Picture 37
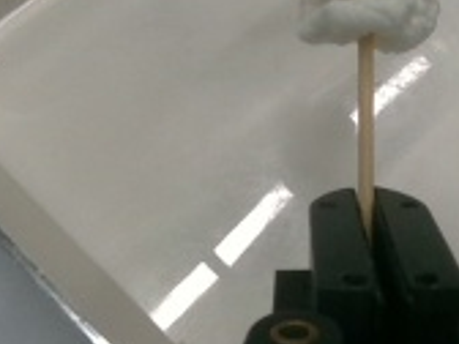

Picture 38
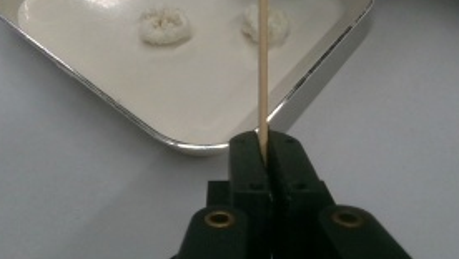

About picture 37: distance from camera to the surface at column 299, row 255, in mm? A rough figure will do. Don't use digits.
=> One hundred twenty-four millimetres
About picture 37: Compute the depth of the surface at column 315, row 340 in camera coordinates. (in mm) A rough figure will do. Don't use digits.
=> Sixty-seven millimetres
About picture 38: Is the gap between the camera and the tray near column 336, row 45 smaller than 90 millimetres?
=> No
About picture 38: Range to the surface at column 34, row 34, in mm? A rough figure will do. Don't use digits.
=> One hundred seventy-two millimetres
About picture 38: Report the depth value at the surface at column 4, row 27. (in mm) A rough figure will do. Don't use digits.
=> One hundred seventy-six millimetres
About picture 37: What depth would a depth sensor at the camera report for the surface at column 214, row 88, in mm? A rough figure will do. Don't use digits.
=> One hundred thirty-nine millimetres
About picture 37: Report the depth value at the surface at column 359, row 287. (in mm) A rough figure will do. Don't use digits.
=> Seventy-five millimetres
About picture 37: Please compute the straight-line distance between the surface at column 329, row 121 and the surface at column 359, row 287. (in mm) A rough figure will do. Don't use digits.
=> Sixty-five millimetres
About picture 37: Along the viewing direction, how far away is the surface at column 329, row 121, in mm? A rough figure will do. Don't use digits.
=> One hundred thirty-four millimetres
